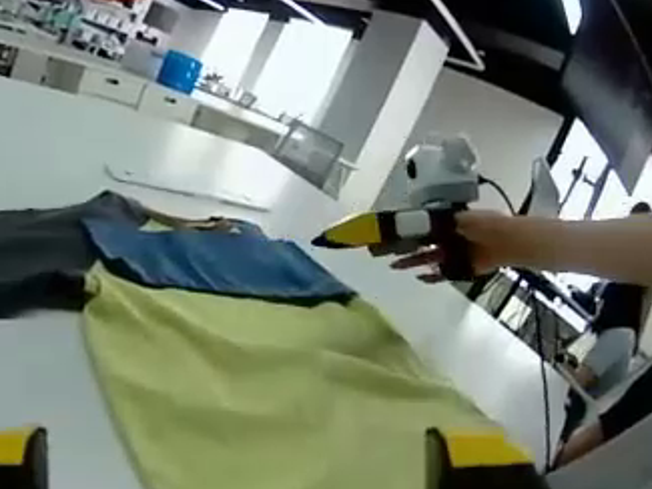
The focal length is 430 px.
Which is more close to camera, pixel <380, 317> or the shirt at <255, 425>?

shirt at <255, 425>

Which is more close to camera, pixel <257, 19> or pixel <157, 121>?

pixel <157, 121>

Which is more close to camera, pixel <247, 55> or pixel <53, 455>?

pixel <53, 455>

